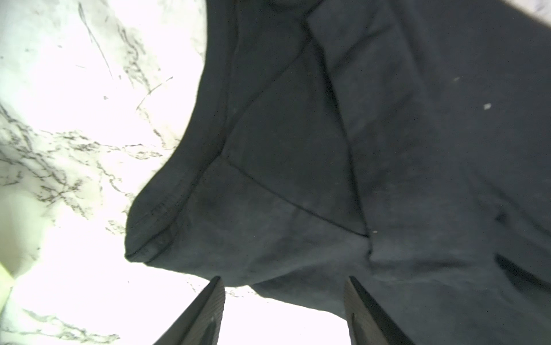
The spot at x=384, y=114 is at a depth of 0.117 metres.
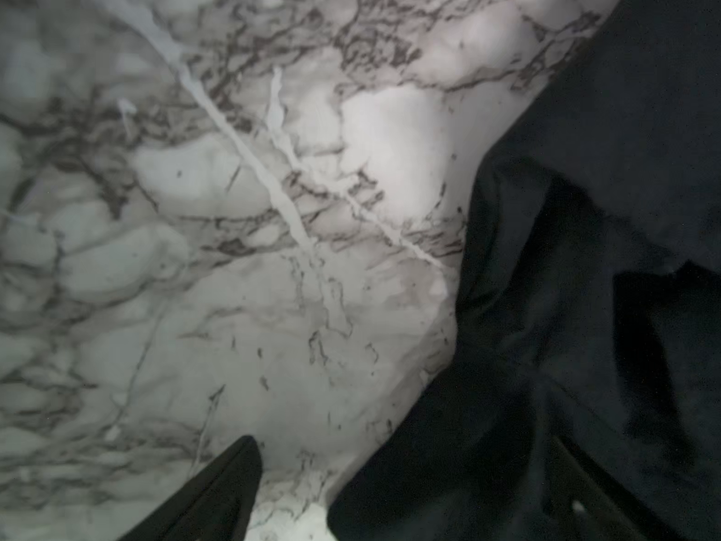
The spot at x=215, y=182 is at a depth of 0.098 metres.
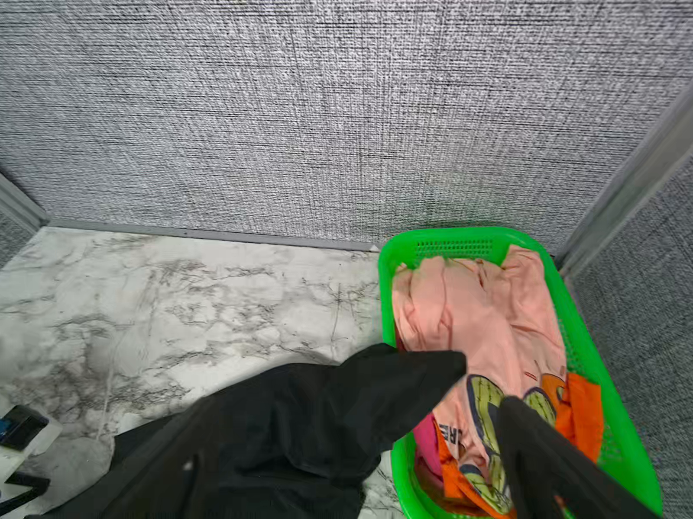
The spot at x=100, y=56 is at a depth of 0.415 metres.
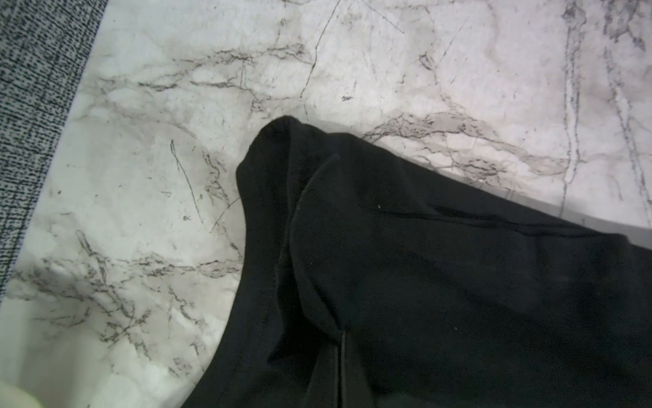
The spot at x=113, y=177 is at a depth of 0.174 metres.
